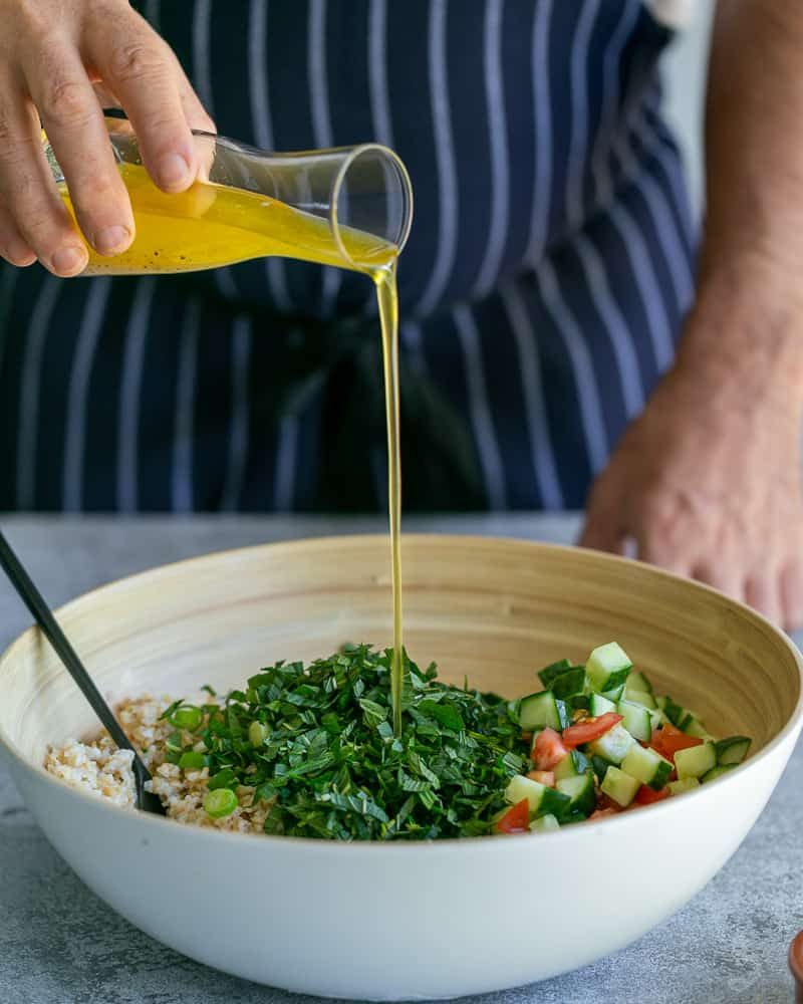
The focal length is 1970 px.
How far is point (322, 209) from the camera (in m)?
0.67
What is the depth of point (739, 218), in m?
1.01
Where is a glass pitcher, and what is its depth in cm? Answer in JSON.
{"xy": [261, 207], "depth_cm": 68.9}
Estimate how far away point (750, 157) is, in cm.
100.4
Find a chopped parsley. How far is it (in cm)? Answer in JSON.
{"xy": [358, 750], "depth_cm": 70.1}
